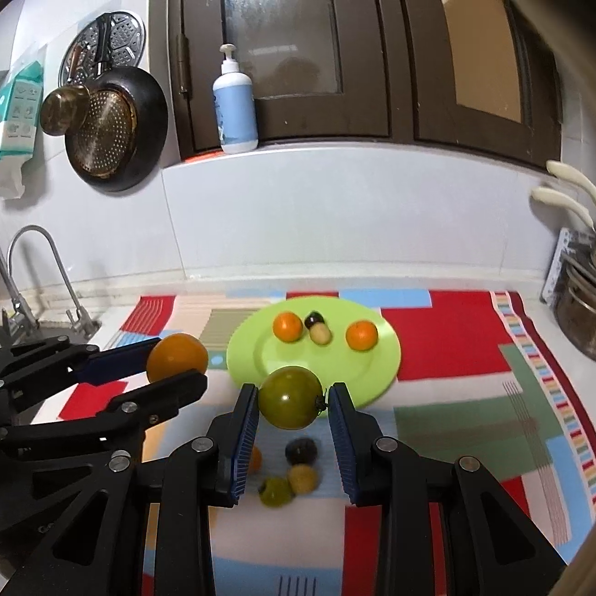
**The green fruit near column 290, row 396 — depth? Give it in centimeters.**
10.6 cm.

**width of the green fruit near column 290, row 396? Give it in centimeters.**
I'd put it at 2.7 cm.

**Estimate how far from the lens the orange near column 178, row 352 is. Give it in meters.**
Maybe 0.142 m.

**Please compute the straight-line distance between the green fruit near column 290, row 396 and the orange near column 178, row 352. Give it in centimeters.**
Close to 7.2 cm.

